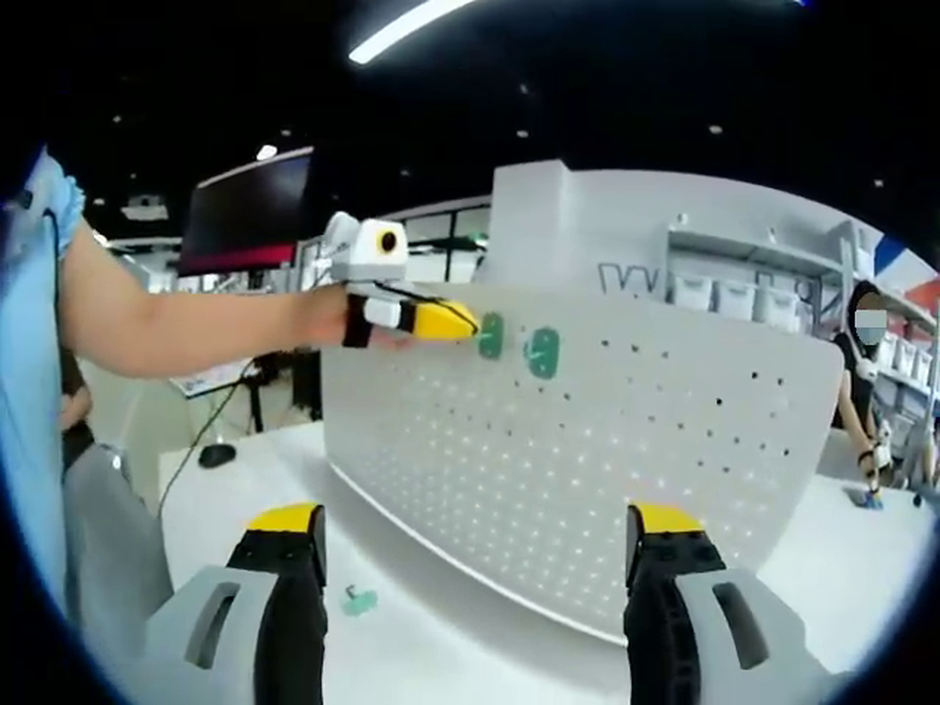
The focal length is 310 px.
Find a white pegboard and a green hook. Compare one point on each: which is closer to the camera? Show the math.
White pegboard: pixel (588, 472), depth ≈ 25.3 cm
Green hook: pixel (491, 335), depth ≈ 29.8 cm
Comparison: 25.3 < 29.8
Closer: white pegboard
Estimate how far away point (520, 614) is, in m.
0.290
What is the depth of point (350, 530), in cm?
40.6
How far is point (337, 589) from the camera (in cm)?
28.9
